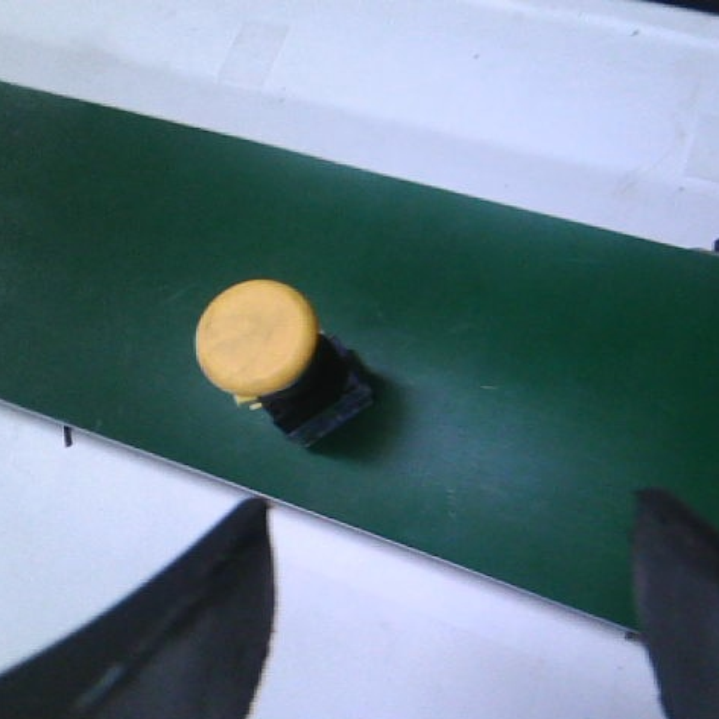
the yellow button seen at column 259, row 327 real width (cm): 4
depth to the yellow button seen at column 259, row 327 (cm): 23
